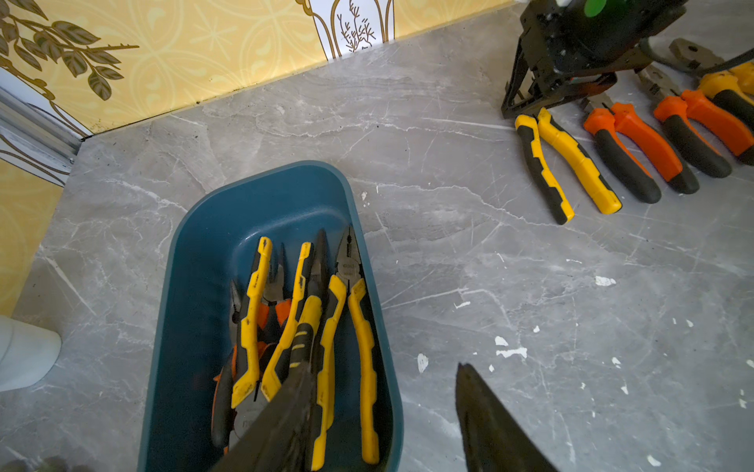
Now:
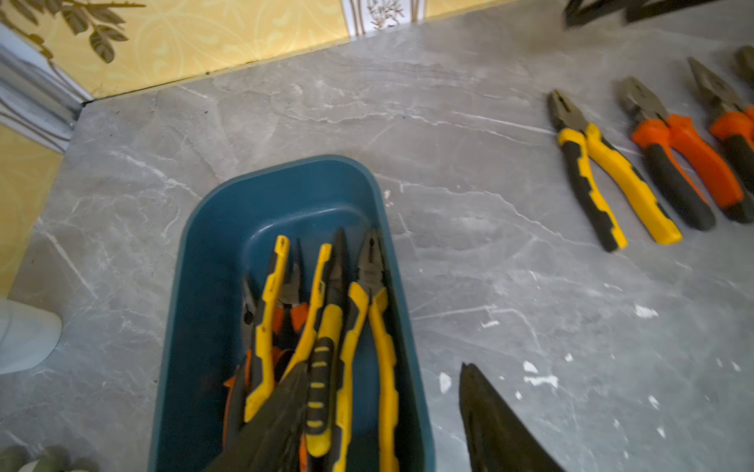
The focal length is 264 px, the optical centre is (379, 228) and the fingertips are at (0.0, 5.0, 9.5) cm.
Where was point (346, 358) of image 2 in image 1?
[326, 343]
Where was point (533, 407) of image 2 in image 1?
[505, 378]
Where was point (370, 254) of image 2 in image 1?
[347, 249]
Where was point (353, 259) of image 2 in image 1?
[332, 255]
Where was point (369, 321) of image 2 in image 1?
[348, 310]
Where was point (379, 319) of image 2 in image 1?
[357, 307]
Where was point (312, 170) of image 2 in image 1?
[291, 177]
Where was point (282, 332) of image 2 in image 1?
[267, 328]
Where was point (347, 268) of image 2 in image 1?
[327, 263]
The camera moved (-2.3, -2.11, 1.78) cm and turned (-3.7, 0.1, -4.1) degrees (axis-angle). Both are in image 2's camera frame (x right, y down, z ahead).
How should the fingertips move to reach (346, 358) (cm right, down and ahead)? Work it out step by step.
Same point in image 1: (326, 343)
Lens distortion: small
Corrected for the turn = (326, 343) rotated by (3.7, -0.1, 4.1) degrees = (320, 319)
Parallax in y = 319 - 358 = -39 px
Pixels from centre = 319 - 228 = 91 px
Depth = (focal length * move down - pixels from centre * move ahead) / parallax = (264 * (-2.11) - 91 * 1.78) / (-39) = (-557.04 - 161.98) / (-39) = -719.02 / (-39) = 18.4 cm
Right of the camera ≈ -2.3 cm
Down from the camera ≈ 8.5 cm
Offset = (right, down, depth) - fingertips = (-2.3, 8.5, 18.4) - (0.0, 5.0, 9.5) = (-2.3, 3.5, 8.9) cm
Would closing now pinch that exact spot? no
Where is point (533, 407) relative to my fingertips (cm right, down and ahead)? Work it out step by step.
Same point in image 1: (505, 378)
Lens distortion: small
Corrected for the turn = (505, 378) rotated by (3.7, -0.1, 4.1) degrees = (490, 364)
Parallax in x = 490 - 533 = -43 px
Pixels from centre = 490 - 379 = 111 px
Depth = (focal length * move right - pixels from centre * move ahead) / parallax = (264 * (-2.3) - 111 * 1.78) / (-43) = (-607.2 - 197.58) / (-43) = -804.78 / (-43) = 18.7 cm
Right of the camera ≈ 10.9 cm
Down from the camera ≈ 11.9 cm
Offset = (right, down, depth) - fingertips = (10.9, 11.9, 18.7) - (0.0, 5.0, 9.5) = (10.9, 6.9, 9.2) cm
Would closing now pinch that exact spot? no
